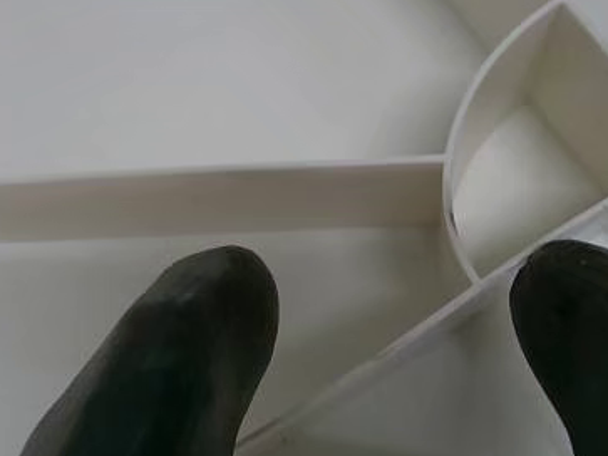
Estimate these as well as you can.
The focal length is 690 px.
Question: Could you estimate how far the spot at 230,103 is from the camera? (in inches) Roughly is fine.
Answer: Close to 5 inches.

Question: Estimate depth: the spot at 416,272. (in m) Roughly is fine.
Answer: The spot at 416,272 sits about 0.12 meters away.

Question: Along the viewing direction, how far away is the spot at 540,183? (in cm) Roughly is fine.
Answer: The spot at 540,183 sits about 12 centimeters away.

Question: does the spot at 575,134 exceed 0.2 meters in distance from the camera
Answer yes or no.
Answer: No

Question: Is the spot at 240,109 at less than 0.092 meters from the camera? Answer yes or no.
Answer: No

